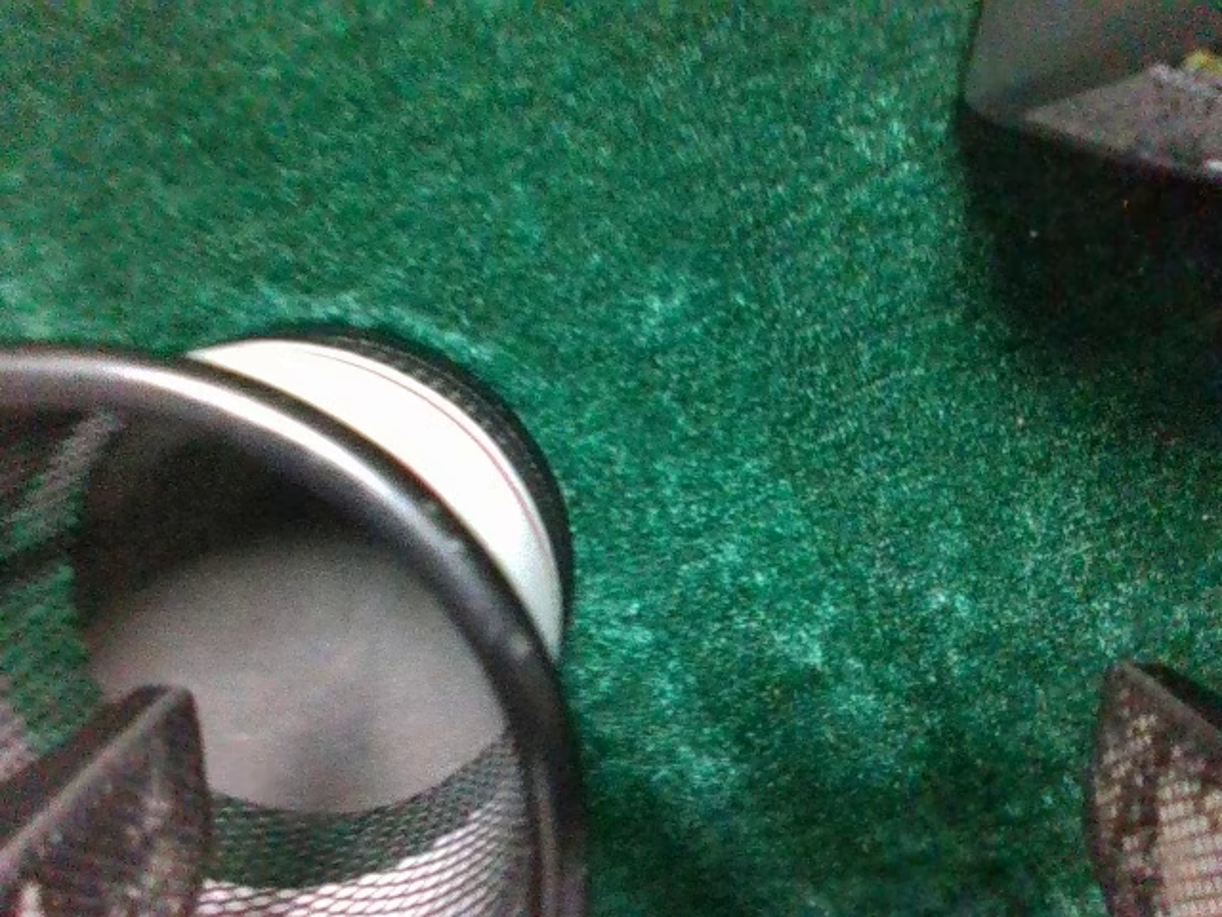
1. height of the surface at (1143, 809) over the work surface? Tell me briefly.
The surface at (1143, 809) is 9.2 centimeters above the work surface.
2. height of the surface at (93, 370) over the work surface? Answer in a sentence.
Relative to the work surface, the height of the surface at (93, 370) is 9.7 centimeters.
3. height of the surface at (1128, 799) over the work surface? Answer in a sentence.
Relative to the work surface, the height of the surface at (1128, 799) is 9.0 centimeters.
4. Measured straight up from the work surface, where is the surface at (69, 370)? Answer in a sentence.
Measured up from the work surface, the surface at (69, 370) is at 9.7 centimeters.
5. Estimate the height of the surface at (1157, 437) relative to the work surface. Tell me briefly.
The surface at (1157, 437) is 0.0 centimeters above the work surface.
